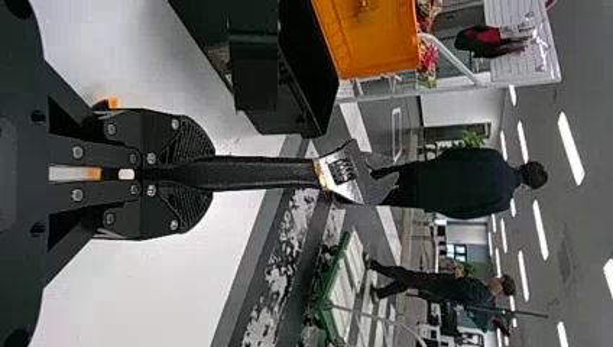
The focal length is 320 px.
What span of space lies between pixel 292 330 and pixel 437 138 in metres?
9.126

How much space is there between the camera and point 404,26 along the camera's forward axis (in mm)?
615

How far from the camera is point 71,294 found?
0.333 metres

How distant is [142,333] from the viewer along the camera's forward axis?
40.7 centimetres

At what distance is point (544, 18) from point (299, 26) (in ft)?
3.357

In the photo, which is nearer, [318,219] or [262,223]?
[262,223]

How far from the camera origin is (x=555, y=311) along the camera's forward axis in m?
5.565

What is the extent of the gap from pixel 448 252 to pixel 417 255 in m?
4.950

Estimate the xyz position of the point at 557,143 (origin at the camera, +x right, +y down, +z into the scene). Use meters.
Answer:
(4.184, -0.482, 5.294)

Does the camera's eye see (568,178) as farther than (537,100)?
No

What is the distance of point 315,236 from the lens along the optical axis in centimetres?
277.9

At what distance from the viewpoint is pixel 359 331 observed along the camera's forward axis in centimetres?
386.0

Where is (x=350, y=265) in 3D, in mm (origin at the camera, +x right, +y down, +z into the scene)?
(372, 886, 2984)

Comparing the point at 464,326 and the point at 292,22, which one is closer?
the point at 292,22

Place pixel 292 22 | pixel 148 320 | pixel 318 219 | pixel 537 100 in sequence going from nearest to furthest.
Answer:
1. pixel 148 320
2. pixel 292 22
3. pixel 318 219
4. pixel 537 100

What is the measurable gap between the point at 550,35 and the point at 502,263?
37.039 feet

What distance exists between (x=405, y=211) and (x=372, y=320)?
11.266 feet

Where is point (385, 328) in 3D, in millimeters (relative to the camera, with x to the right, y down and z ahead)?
(1236, 2625, 5227)

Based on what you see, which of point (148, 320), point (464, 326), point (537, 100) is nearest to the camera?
point (148, 320)

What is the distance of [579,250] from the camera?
4507 millimetres

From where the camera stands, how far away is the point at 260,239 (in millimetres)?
1989

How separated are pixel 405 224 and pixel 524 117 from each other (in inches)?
152.74

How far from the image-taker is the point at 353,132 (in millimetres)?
4016
